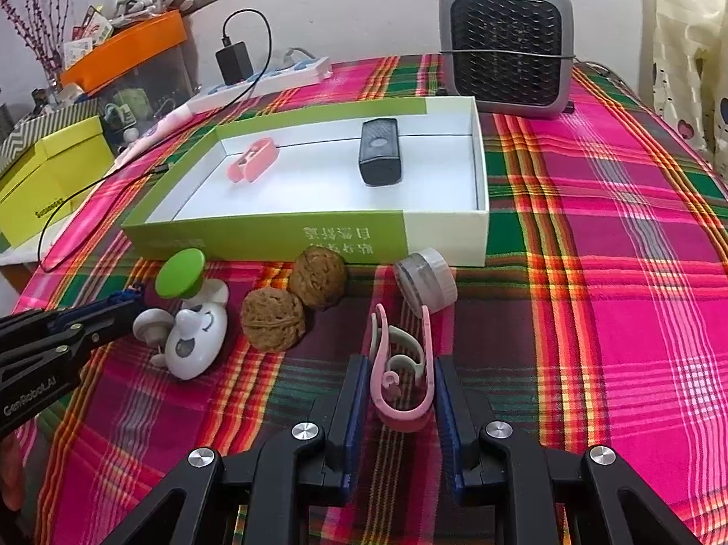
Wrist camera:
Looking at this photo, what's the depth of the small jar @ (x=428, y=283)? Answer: 138 mm.
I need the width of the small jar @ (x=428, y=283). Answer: Just about 23 mm.
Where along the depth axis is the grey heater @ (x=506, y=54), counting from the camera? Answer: Its depth is about 232 mm.
